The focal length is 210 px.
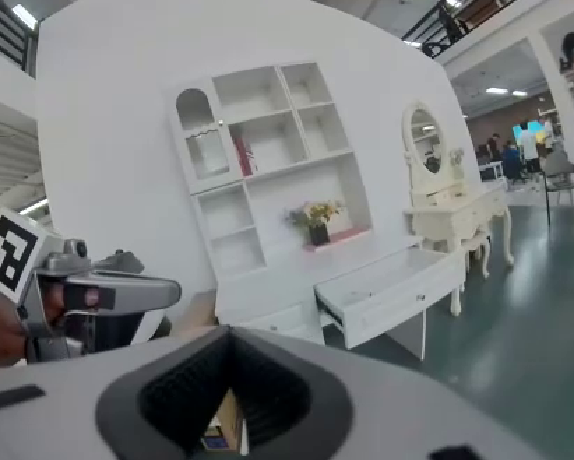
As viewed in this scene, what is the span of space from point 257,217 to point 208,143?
0.56m

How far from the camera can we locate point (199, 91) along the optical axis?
0.98 metres

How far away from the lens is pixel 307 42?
1.40 m

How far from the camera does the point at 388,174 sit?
5.387ft

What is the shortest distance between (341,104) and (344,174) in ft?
1.88

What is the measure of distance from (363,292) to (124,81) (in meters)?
1.96

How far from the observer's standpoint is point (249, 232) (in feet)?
4.43

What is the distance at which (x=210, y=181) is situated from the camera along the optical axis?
3.369ft

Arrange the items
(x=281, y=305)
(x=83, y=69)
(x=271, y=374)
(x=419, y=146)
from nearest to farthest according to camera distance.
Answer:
(x=271, y=374), (x=281, y=305), (x=83, y=69), (x=419, y=146)

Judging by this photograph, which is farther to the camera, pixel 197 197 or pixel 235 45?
pixel 235 45

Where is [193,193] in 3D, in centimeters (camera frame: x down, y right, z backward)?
(-19.0, -47.7, -100.7)

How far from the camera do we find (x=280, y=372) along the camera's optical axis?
7.4 centimetres

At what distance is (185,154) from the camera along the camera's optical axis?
0.98 meters

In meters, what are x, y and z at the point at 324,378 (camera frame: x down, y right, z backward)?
(0.050, 0.015, -0.066)

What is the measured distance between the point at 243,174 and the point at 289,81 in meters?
0.78

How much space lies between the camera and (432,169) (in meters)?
1.83

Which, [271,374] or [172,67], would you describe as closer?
[271,374]

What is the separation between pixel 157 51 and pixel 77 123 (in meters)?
0.81

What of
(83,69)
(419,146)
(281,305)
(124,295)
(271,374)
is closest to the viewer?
(271,374)

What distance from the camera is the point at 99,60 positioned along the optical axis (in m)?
0.94

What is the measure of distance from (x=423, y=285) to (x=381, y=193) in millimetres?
1061

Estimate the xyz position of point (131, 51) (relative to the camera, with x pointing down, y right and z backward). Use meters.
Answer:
(-1.376, -1.083, -1.018)
